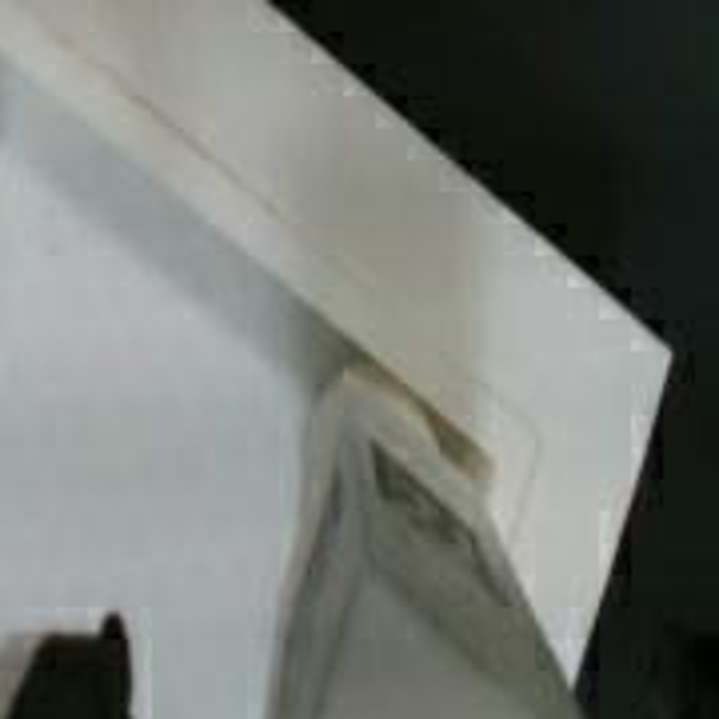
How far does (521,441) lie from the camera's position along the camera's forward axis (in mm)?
130

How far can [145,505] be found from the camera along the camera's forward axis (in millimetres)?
155

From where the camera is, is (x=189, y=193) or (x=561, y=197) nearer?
(x=189, y=193)

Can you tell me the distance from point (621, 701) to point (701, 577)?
0.089 feet

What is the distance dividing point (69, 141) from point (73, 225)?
11 mm

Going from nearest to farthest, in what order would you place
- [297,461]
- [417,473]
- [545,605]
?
[417,473]
[545,605]
[297,461]

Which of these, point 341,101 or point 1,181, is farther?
point 1,181

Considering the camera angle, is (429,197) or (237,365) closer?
(429,197)

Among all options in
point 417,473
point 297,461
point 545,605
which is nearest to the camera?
point 417,473

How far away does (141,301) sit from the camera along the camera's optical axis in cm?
15.0

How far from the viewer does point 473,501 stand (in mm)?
119

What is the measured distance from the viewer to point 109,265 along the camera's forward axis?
0.487 feet

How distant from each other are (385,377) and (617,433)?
0.048 metres

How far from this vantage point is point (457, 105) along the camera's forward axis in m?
0.150

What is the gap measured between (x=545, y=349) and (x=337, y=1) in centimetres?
6.5

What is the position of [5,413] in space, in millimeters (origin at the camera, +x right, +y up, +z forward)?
(-85, -7, 151)

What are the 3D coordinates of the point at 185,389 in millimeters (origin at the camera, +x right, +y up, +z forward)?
(-42, -4, 152)

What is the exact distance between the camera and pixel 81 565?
0.156 m

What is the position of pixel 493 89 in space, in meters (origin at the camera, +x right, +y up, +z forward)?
(0.032, 0.036, 0.150)

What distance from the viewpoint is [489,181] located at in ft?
0.498

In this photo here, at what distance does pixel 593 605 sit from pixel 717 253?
0.062 metres

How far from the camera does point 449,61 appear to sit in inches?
5.86

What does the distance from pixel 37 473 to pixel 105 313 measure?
1.11 inches
